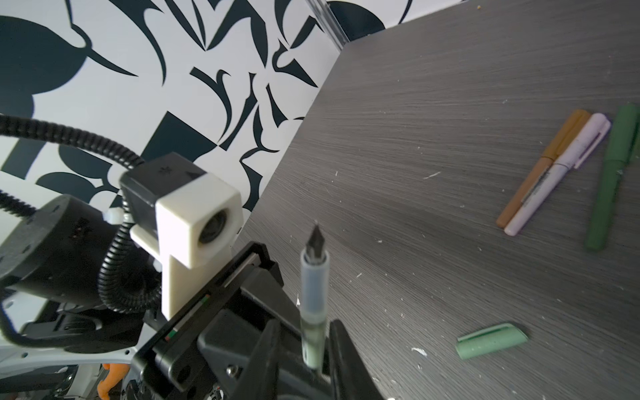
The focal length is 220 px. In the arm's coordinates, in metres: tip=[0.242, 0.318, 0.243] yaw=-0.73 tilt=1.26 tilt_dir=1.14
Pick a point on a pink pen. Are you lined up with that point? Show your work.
Pink pen: at (567, 159)
Spot straight below the gripper: (457, 366)
Offset right in the image ≈ 0.166 m
Offset up in the image ≈ 0.150 m
Image right, in the arm's axes = (cos(yaw), sin(yaw)) = (cos(-0.73), sin(-0.73)) = (0.745, -0.667)
Image up, in the arm's axes = (-sin(yaw), cos(yaw)) = (0.667, 0.745)
Move = offset right * image right + offset up * image up = 0.166 * (0.745, -0.667) + 0.150 * (0.667, 0.745) = (0.224, 0.001) m
Target = tip + move = (0.242, 0.318) + (0.224, 0.001) = (0.466, 0.319) m
Distance to move = sqrt(0.224^2 + 0.001^2) = 0.224 m
Lined up (within 0.02 m)? 0.224 >= 0.02, so no
